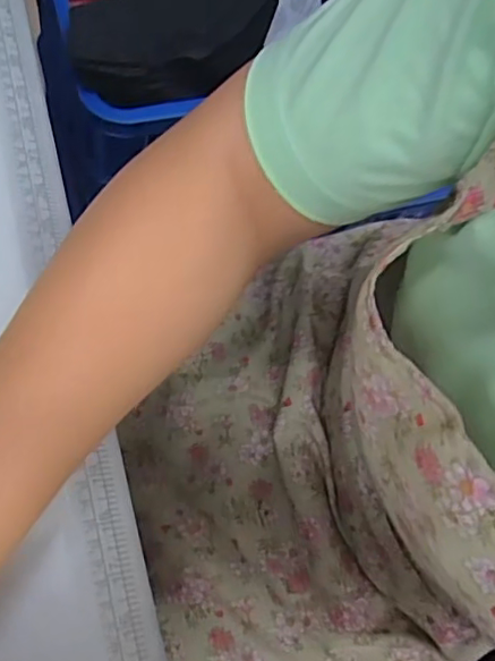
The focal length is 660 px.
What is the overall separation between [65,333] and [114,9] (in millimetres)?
415

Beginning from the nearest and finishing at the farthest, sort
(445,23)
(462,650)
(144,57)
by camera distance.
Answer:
(445,23)
(462,650)
(144,57)

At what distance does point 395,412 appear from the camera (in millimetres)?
295

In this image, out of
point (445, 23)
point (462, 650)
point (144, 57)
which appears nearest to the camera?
point (445, 23)

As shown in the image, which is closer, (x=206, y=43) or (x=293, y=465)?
(x=293, y=465)

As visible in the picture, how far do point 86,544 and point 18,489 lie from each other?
0.283 feet

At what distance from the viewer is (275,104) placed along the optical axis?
26.5 centimetres

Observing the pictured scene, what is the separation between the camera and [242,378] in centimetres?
51.2

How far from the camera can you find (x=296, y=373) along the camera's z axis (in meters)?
0.502

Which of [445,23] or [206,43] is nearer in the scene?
[445,23]

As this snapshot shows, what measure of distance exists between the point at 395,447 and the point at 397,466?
0.011 meters

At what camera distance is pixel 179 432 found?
52.6cm

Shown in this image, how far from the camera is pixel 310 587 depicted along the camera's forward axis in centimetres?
47.3

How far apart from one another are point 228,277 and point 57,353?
8.5 centimetres

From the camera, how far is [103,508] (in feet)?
1.112

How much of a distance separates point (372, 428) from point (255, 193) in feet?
0.402

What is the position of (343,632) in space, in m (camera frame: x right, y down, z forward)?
(0.059, 0.199, 0.452)

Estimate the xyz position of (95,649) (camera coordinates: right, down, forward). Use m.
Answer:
(-0.074, 0.153, 0.308)

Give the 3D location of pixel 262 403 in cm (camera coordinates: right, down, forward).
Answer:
(0.8, 5.7, 52.3)

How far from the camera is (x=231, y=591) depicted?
0.494 meters

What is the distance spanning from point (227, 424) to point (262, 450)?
0.034 m

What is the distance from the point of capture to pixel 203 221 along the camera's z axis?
0.289 meters
